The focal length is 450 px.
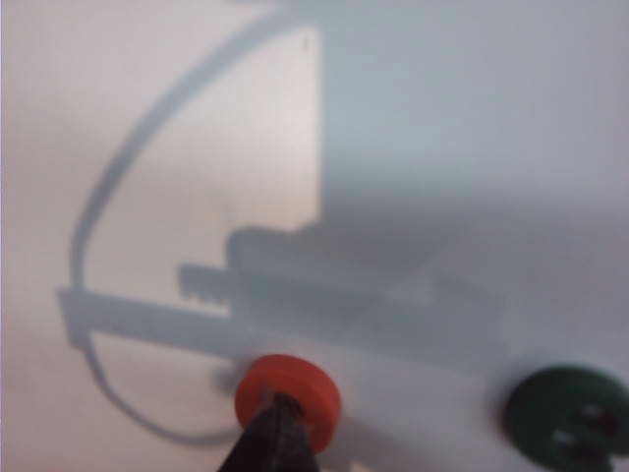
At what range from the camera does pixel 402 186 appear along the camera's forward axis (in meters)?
0.078

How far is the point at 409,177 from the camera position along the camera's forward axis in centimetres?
7.7

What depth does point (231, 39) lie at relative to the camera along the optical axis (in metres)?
0.075

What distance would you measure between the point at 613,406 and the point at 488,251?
0.122 ft

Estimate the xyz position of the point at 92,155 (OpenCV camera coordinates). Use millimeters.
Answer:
(-45, -16, 90)

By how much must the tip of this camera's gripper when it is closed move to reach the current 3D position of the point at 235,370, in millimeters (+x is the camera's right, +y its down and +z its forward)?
(-10, -6, 6)

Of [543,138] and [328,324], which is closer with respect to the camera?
[543,138]

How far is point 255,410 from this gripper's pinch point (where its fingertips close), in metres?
0.006

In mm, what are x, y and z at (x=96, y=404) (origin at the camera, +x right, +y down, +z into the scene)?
(-59, 45, 119)

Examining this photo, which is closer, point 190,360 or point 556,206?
point 556,206

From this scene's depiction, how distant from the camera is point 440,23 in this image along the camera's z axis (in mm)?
67

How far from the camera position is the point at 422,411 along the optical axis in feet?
0.312

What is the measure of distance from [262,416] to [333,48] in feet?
0.225

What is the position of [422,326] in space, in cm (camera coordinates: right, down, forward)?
(2.0, 1.8, 8.7)

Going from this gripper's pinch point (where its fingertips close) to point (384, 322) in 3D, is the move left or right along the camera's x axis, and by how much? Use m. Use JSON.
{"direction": "right", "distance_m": 0.022}

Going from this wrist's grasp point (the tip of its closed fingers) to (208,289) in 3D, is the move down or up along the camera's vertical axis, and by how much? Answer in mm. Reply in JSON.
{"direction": "up", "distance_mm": 25}

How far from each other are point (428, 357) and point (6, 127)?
98 mm

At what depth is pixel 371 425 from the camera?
0.328 ft

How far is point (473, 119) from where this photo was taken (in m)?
0.071

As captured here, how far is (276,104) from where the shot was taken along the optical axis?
77mm

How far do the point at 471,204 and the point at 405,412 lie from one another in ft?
0.159

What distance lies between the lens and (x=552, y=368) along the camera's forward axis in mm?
84

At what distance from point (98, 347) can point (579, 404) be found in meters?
0.106

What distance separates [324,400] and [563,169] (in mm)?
62
